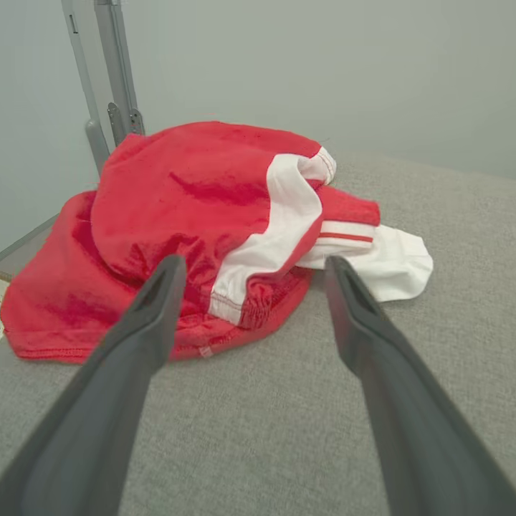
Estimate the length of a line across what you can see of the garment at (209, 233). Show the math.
Actual size ≈ 25.7 cm
Edge pixels: (6, 293), (347, 194)
Size in pixels = √((347 − 6)² + (293 − 194)²) = 355 px
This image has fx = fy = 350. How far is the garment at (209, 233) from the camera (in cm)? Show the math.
Depth = focal length × actual size / size in pixels = 350 × 25.7 / 355 = 25.3 cm
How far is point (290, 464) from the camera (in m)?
0.17
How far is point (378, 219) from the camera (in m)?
0.23
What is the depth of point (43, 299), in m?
0.24
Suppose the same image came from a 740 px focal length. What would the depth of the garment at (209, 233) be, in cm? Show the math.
Depth = focal length × actual size / size in pixels = 740 × 25.7 / 355 = 53.6 cm
